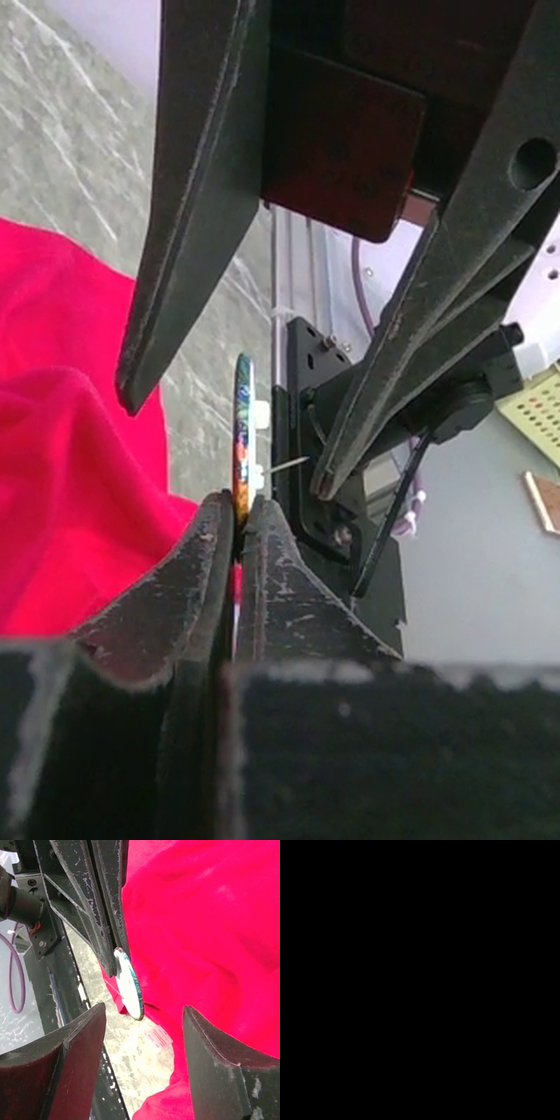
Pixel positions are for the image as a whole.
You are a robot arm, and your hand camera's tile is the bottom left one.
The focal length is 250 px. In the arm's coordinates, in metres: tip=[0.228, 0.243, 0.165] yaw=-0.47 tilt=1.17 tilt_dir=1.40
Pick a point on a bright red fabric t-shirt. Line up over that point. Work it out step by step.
Bright red fabric t-shirt: pixel (262, 927)
Where the gripper would land: (143, 1010)
Gap right in the picture ≈ 0.043 m
Gap up in the picture ≈ 0.095 m
Picture right, in the arm's axes = (cos(yaw), sin(yaw)) = (cos(-0.47), sin(-0.47)) = (0.892, -0.453)
Picture up, in the arm's axes = (-sin(yaw), cos(yaw)) = (0.453, 0.892)
Move = gap right × picture right + gap up × picture up = 0.043 × (0.892, -0.453) + 0.095 × (0.453, 0.892) = (0.081, 0.065) m
New position = tip + move = (0.228, 0.243) + (0.081, 0.065) = (0.309, 0.308) m
Distance to move = √(0.081² + 0.065²) = 0.104 m
Lined up before moving (within 0.02 m)? 0.104 ≥ 0.02, so no
